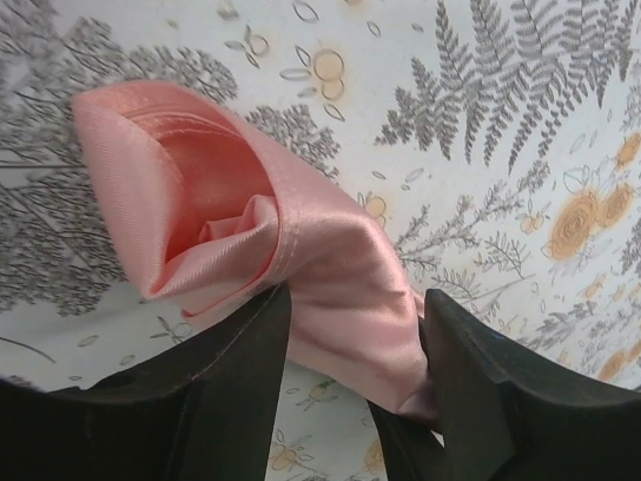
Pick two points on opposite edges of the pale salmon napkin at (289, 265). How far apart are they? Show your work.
True span ≈ 12.8 cm
Opposite edges: (80, 139), (418, 343)
Apparent span = √((418 - 80)² + (343 - 139)²) = 395 px
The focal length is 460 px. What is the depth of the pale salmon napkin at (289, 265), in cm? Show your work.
Distance = focal length · true span / apparent span = 460 · 12.8 / 395 = 14.9 cm
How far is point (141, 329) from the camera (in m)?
0.157
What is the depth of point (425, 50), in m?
0.168
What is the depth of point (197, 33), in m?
0.127
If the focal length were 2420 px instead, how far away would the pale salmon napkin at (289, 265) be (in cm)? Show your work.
Distance = focal length · true span / apparent span = 2420 · 12.8 / 395 = 78.4 cm
